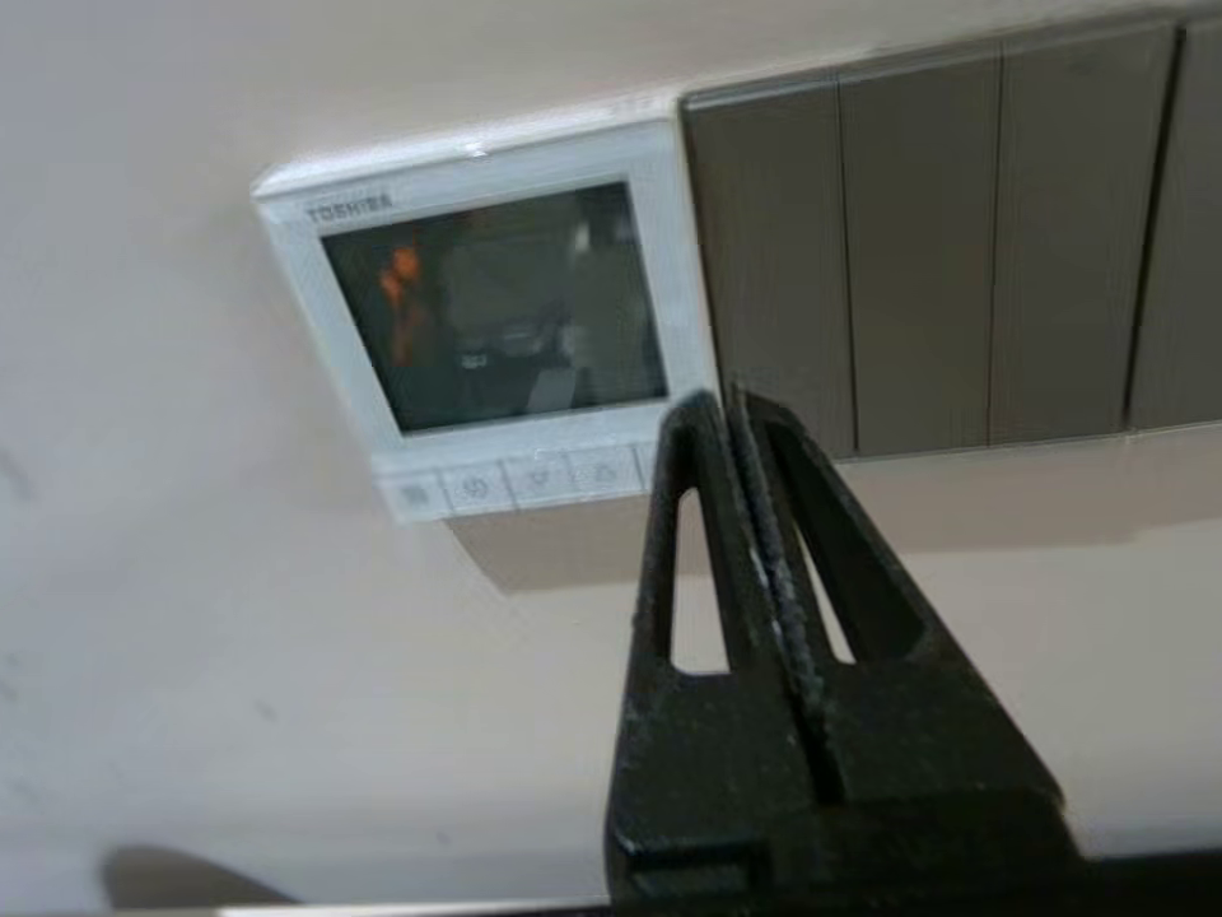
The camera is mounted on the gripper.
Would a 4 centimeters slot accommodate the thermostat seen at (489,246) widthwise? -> no
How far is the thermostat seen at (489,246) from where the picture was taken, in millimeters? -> Approximately 170 millimeters.
